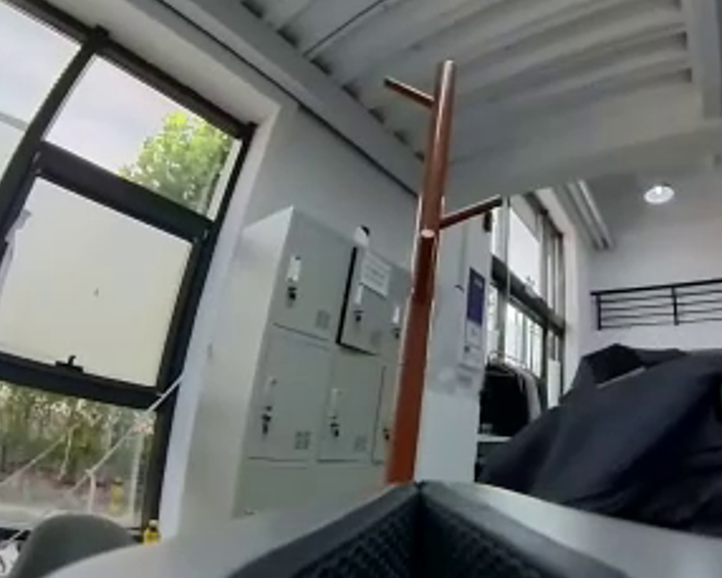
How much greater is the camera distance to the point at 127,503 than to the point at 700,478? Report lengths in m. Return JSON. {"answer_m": 1.38}
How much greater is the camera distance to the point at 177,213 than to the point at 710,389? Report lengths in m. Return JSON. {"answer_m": 1.66}
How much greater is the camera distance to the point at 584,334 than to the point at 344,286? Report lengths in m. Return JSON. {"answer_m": 4.60}
